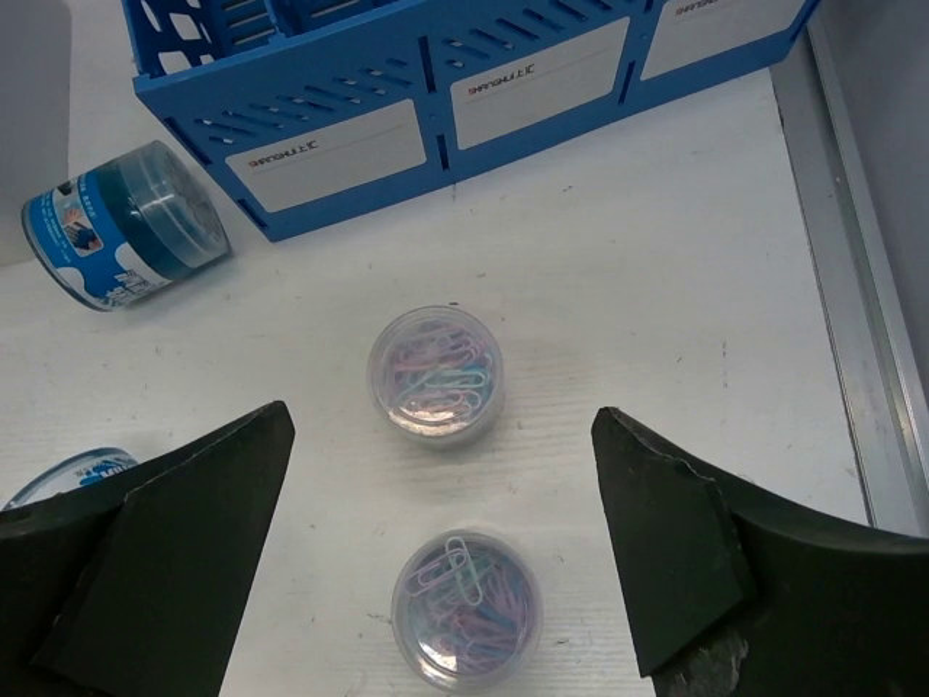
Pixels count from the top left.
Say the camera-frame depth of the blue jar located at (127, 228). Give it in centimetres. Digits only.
26.8
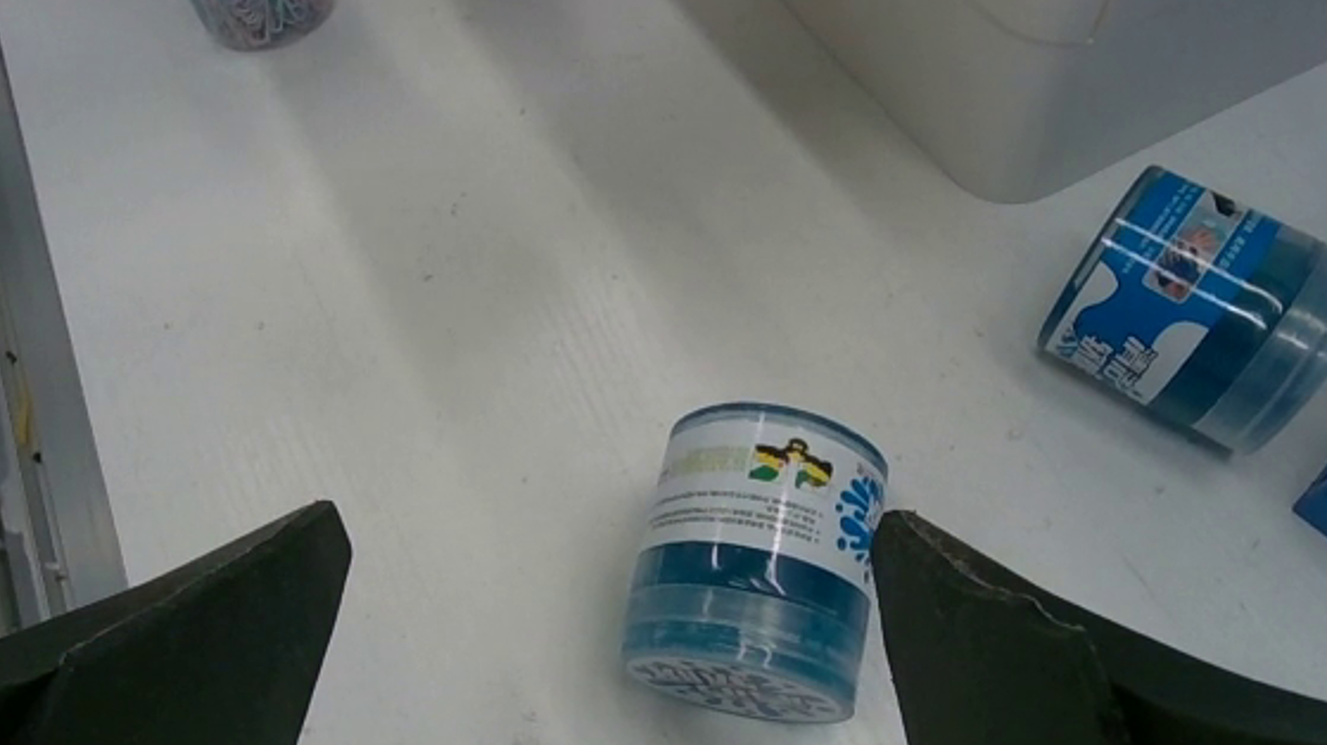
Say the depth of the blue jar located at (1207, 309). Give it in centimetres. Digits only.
25.8
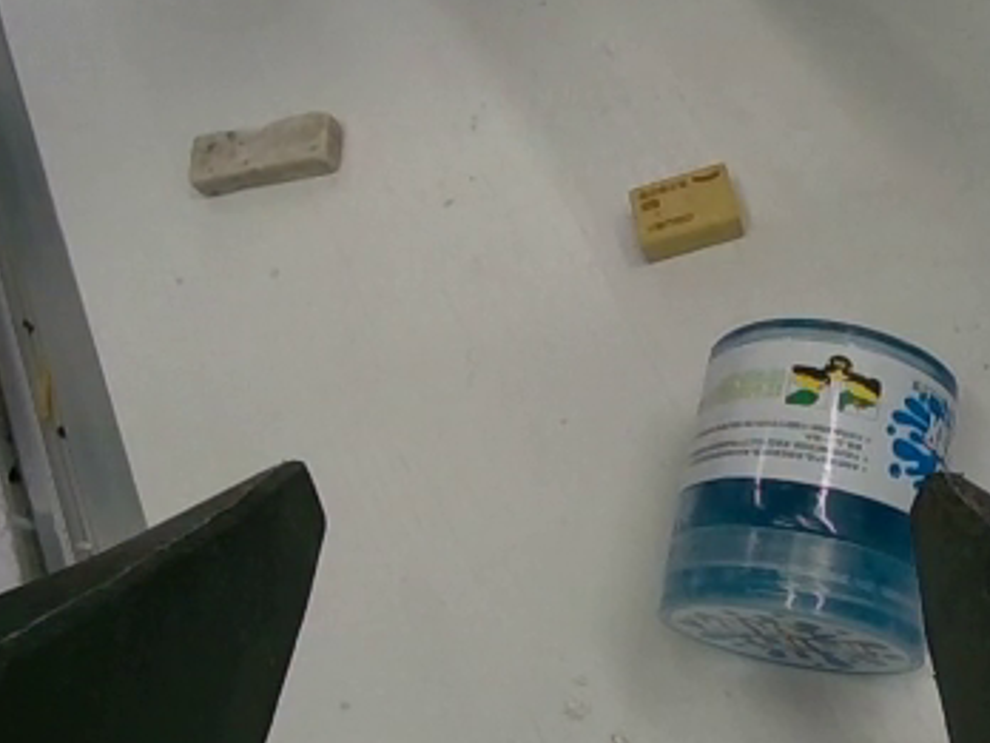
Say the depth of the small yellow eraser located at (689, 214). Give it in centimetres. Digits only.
34.9
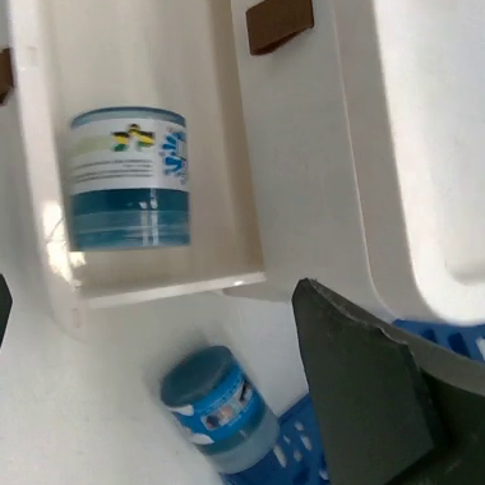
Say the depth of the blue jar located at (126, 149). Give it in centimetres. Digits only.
24.2
